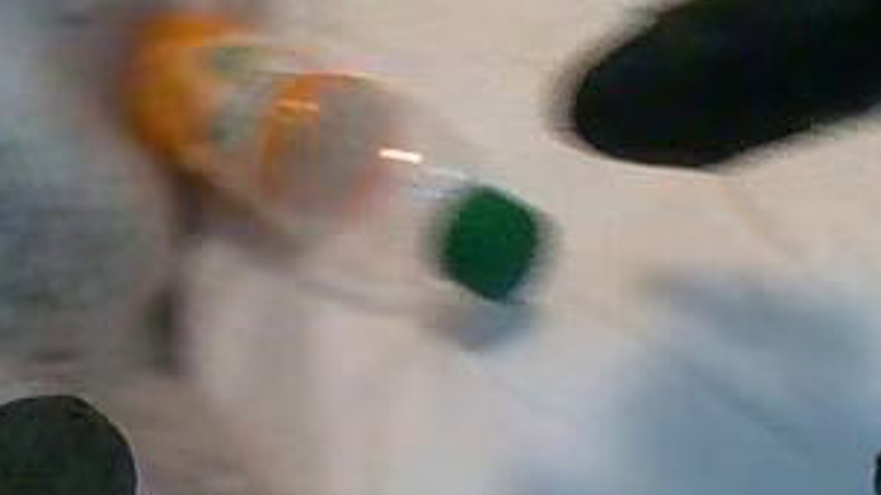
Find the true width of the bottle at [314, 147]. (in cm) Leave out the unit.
5.8

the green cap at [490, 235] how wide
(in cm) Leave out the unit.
2.9

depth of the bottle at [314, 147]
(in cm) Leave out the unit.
36.3

